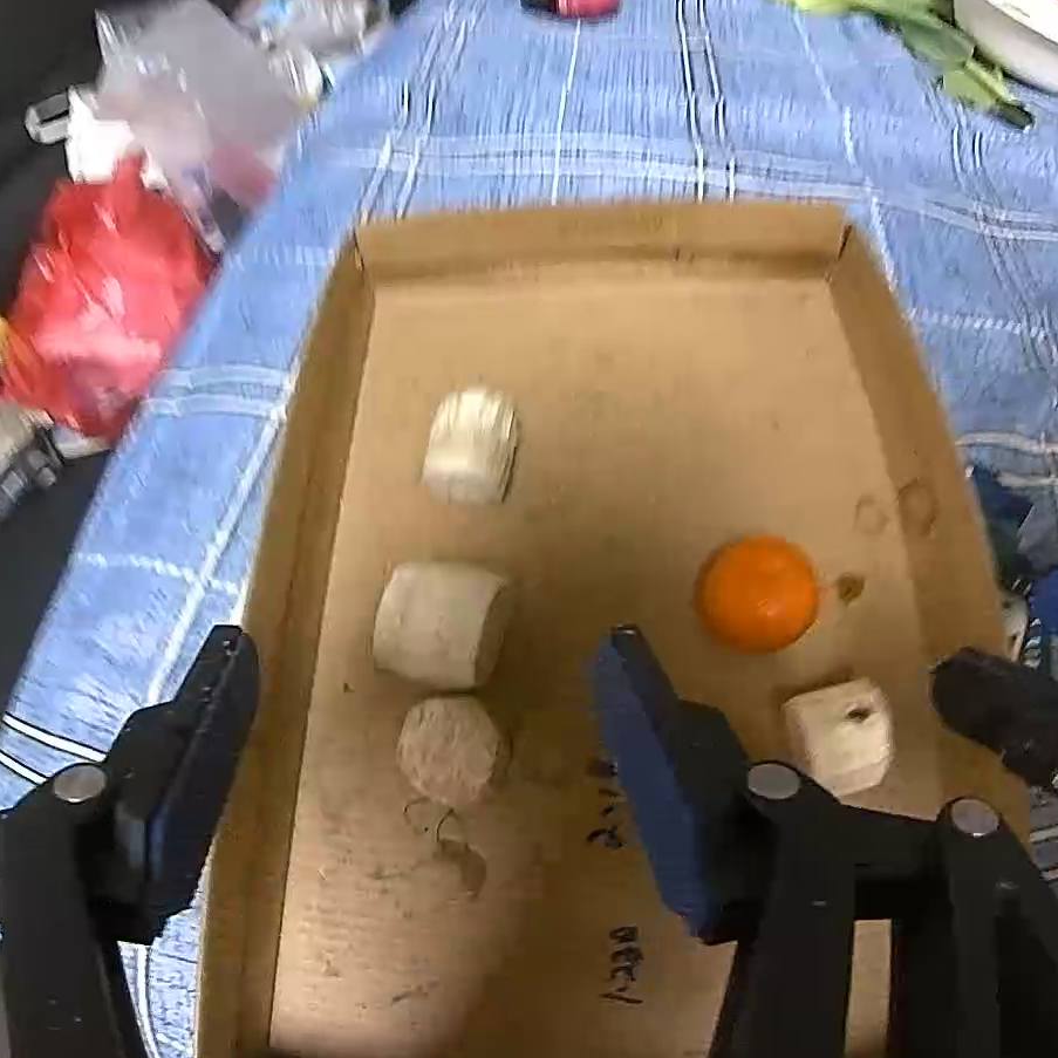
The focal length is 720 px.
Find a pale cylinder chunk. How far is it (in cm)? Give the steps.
Pixel: (439, 626)
Opposite edges: (424, 685), (457, 563)
Apparent size = √((457 − 424)² + (685 − 563)²) = 126 px
Physical size ≈ 3.4 cm
Depth = focal length × physical size ÷ apparent size = 720 × 3.4 ÷ 126 = 19.4 cm
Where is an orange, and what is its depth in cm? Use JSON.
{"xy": [758, 594], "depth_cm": 17.5}
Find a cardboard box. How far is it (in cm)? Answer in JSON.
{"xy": [707, 373], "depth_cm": 24.9}
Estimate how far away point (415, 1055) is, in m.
0.14
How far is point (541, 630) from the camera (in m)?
0.21
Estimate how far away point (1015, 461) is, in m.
0.21
